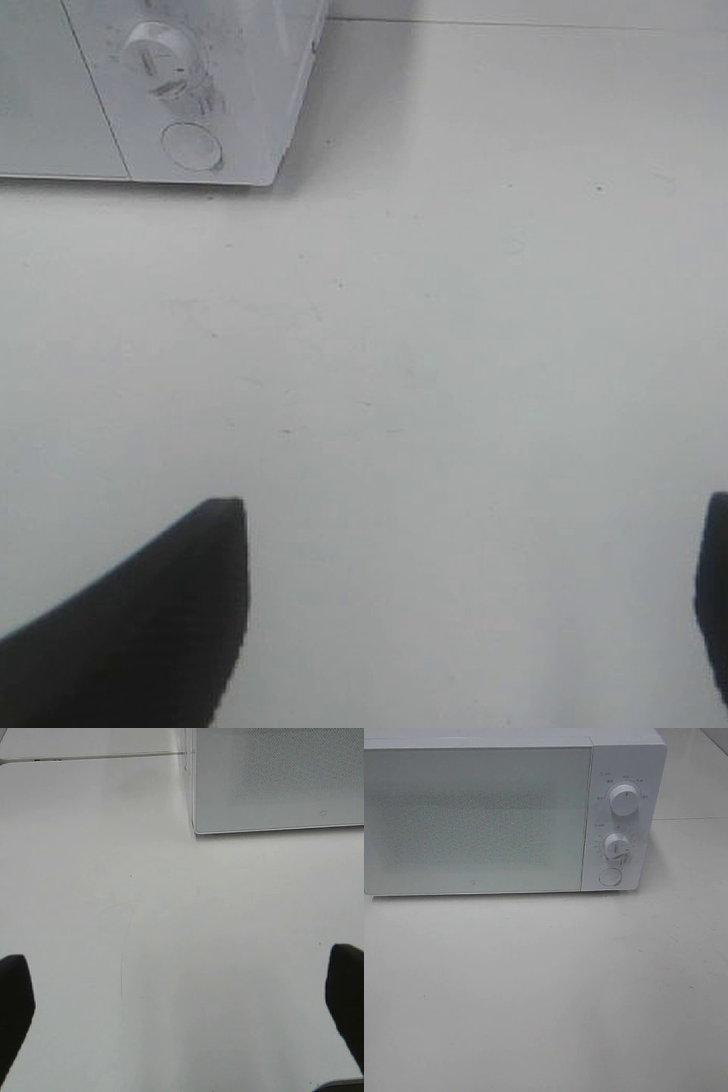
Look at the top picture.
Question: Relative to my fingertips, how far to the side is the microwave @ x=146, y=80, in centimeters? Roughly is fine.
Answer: Looks like 17 cm to the left.

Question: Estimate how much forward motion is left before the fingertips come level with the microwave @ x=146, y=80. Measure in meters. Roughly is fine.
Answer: Approx. 0.36 m.

